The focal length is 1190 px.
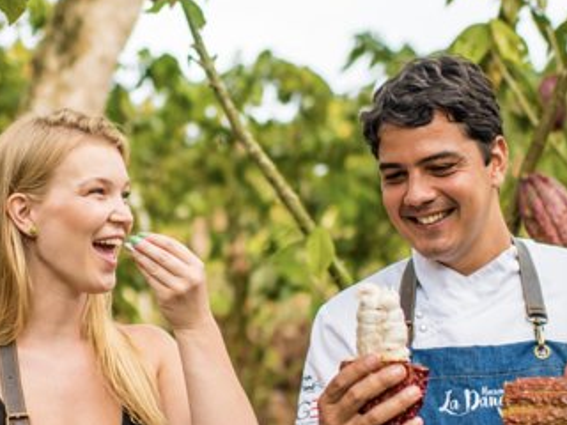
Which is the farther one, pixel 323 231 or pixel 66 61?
pixel 66 61

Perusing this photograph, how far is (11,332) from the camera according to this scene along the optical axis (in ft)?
6.28

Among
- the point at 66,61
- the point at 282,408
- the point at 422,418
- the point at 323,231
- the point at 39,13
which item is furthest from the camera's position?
the point at 282,408

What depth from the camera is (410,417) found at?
1606mm

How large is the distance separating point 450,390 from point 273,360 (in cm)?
446

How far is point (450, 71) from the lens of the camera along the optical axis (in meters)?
1.88

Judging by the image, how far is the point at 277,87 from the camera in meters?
5.37

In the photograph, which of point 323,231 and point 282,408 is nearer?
point 323,231

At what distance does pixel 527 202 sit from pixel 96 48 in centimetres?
181

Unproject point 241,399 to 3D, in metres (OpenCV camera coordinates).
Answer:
(-0.07, 0.30, 1.93)

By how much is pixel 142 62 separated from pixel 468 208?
3245mm

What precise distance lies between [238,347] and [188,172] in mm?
958

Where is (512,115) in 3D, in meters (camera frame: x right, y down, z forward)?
(0.57, -0.24, 3.01)

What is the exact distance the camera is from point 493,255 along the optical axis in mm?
1929

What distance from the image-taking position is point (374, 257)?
542 cm

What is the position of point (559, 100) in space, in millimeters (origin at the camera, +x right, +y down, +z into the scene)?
(534, -217, 2345)

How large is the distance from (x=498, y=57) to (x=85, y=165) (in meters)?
1.12

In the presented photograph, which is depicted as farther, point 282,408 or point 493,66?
point 282,408

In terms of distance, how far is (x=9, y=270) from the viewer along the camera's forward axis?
1.93 m

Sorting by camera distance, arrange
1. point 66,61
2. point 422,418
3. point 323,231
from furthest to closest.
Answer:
point 66,61, point 323,231, point 422,418

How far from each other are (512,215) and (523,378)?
900mm

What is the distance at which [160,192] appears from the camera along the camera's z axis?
614 centimetres

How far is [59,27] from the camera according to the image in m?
3.86
